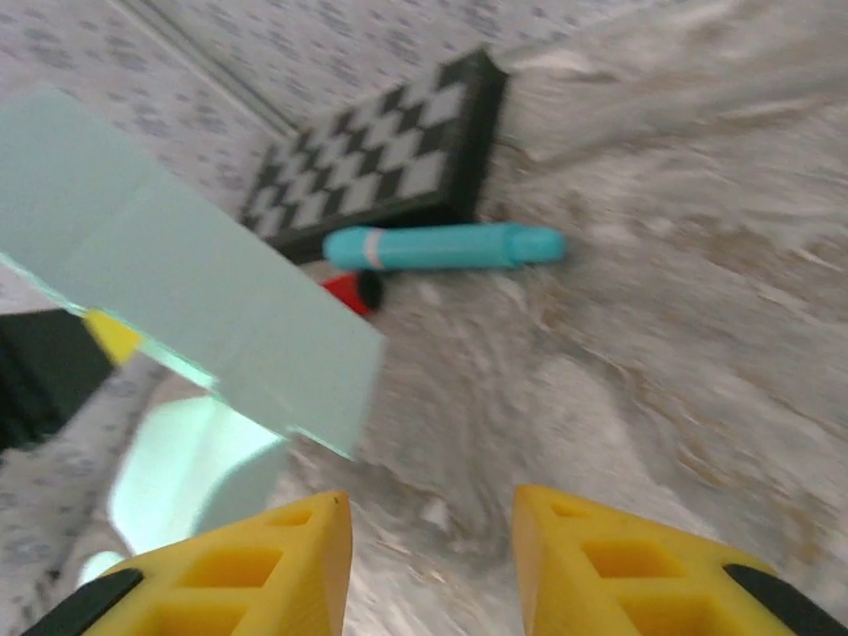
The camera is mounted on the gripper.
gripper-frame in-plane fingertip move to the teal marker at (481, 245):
4.1 cm to the right; 4.2 cm down
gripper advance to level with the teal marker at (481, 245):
29.7 cm
